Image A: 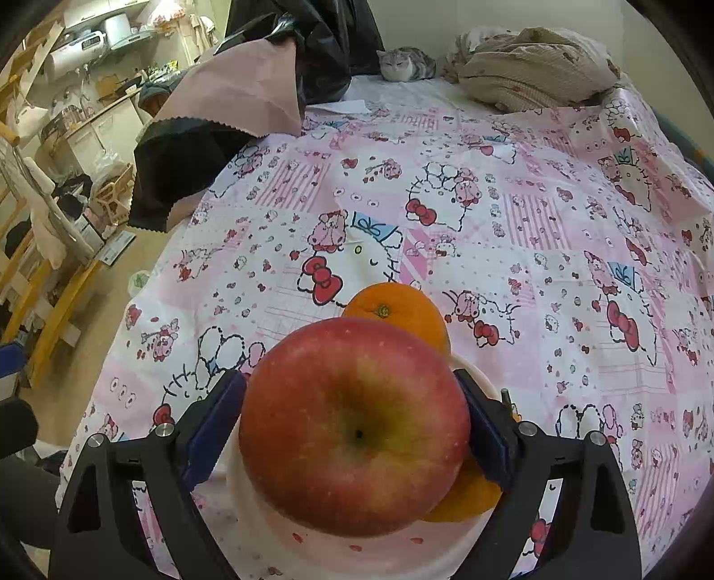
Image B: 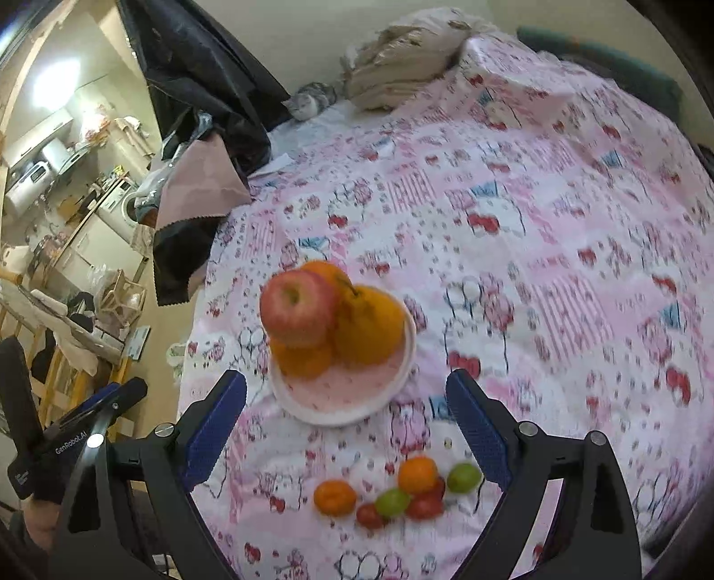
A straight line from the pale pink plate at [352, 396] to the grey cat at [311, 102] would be 124 cm long.
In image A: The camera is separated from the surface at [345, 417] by 7 cm.
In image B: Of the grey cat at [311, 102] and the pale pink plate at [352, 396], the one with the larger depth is the grey cat.
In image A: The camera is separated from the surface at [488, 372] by 20 cm.
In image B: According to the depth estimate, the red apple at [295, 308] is 26 cm from the camera.
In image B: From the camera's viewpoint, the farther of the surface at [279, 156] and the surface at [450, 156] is the surface at [279, 156].
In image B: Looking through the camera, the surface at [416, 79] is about 64 cm away.
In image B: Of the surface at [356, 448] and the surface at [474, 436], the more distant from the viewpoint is the surface at [356, 448].
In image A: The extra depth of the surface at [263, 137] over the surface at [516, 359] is 23 cm.
